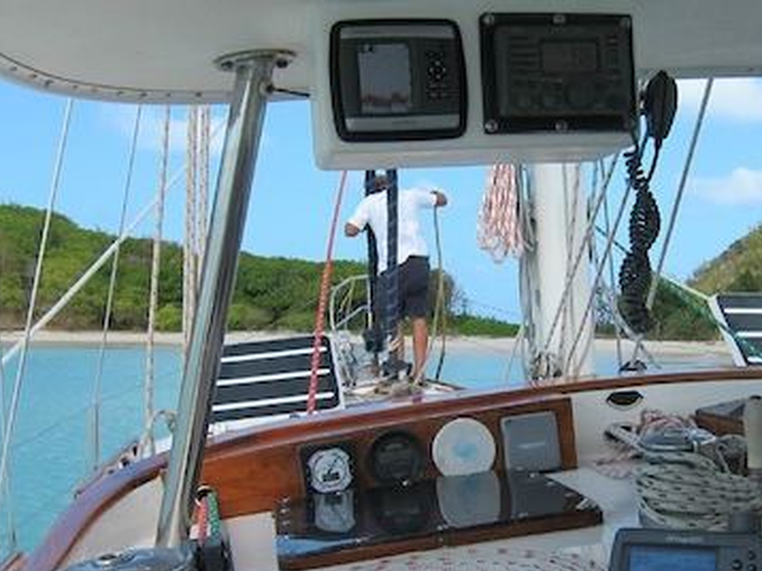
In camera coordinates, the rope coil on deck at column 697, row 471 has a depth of 2.60 m.
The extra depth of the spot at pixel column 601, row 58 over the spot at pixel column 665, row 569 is 0.44 m.
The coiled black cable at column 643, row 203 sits 2.66 m from the camera.
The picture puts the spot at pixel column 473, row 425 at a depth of 3.22 m.
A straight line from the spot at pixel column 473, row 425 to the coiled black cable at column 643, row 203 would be 0.76 m long.
